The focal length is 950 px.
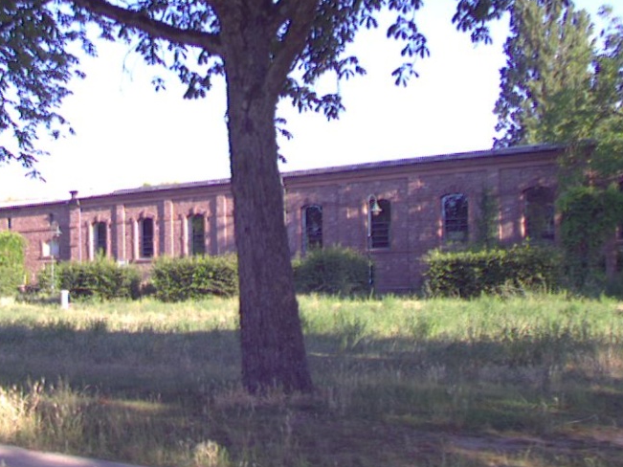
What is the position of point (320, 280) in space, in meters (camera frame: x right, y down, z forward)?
(0.25, 2.14, 44.70)

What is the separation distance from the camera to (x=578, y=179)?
41329 mm

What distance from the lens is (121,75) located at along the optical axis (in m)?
12.3

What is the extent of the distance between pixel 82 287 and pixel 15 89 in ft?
89.2

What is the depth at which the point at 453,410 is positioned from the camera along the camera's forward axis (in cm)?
817

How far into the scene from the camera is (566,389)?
9.80 metres

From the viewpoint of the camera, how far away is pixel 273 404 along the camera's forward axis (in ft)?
27.9

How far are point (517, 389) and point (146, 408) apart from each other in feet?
12.1

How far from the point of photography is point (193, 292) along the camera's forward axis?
39736 millimetres

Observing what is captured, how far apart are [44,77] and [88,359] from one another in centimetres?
618

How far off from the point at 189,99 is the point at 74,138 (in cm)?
846

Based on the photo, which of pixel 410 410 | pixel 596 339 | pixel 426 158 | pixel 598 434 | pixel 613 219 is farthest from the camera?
pixel 426 158

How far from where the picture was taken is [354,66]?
13243 millimetres

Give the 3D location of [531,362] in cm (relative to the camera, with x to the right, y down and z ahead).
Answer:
(272, 159, 1255)

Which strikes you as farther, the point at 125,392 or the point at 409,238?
the point at 409,238

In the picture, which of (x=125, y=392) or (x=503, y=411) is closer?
(x=503, y=411)

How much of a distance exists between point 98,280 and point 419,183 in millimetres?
17572

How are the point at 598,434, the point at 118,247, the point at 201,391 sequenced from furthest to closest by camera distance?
the point at 118,247 > the point at 201,391 > the point at 598,434

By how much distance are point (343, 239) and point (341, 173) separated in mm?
3504

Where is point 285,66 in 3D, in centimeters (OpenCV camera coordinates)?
(-26, -146, 877)

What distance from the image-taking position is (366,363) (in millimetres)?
12763

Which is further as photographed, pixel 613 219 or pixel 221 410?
pixel 613 219

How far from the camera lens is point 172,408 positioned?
8.67 meters
